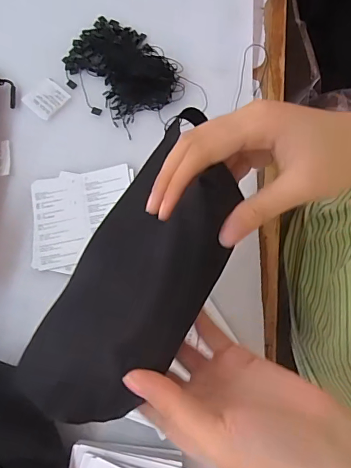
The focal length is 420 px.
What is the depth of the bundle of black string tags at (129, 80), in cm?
44.7
